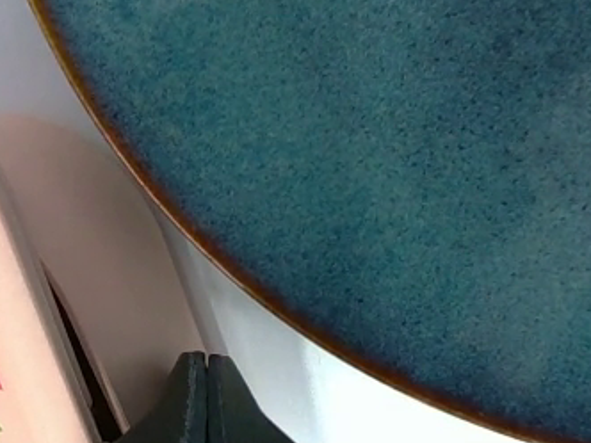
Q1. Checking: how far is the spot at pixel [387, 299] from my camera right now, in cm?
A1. 12.2 cm.

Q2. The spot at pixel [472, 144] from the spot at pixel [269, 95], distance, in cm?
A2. 3.4 cm.

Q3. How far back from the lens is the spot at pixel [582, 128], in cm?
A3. 11.5 cm.

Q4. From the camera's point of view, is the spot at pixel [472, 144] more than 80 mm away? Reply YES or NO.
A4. YES.

